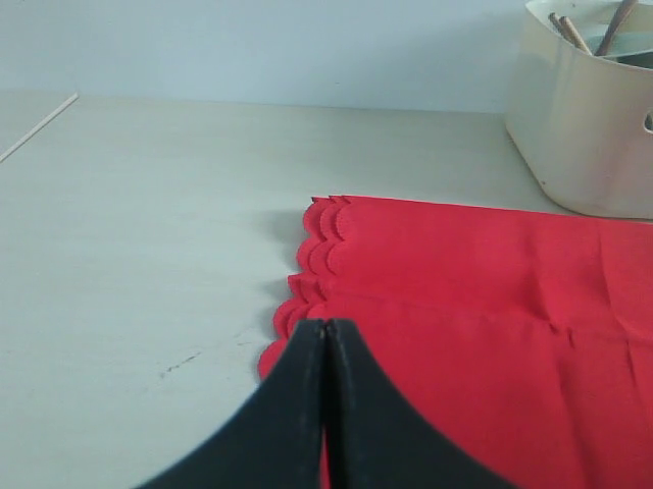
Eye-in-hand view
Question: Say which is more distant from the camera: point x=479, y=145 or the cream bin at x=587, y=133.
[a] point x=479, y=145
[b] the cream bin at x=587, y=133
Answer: [a] point x=479, y=145

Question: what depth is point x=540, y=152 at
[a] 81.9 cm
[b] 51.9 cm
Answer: [b] 51.9 cm

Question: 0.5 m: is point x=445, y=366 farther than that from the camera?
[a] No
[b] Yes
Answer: [a] No

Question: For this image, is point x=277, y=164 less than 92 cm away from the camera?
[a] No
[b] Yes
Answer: [b] Yes

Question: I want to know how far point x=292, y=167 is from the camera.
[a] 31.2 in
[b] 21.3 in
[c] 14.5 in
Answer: [b] 21.3 in

